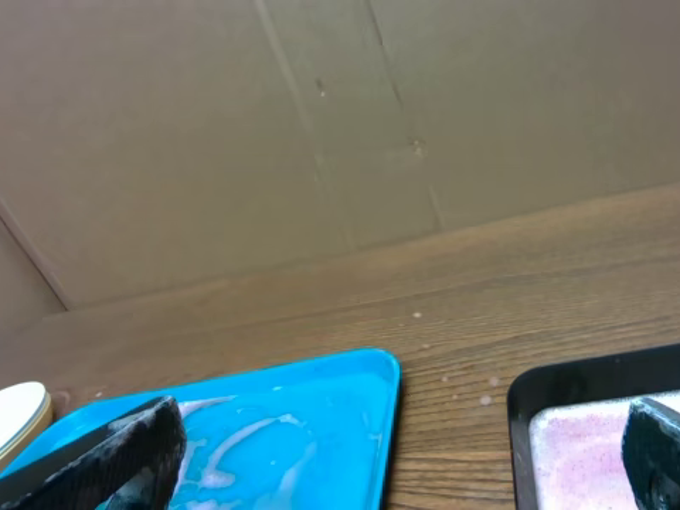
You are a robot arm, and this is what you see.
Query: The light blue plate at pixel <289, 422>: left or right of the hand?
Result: That's left.
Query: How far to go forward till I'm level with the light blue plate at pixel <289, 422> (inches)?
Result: Approx. 8.9 in.
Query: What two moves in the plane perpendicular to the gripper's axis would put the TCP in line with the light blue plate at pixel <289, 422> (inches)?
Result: Go 3.8 in to the left and 8.9 in down.
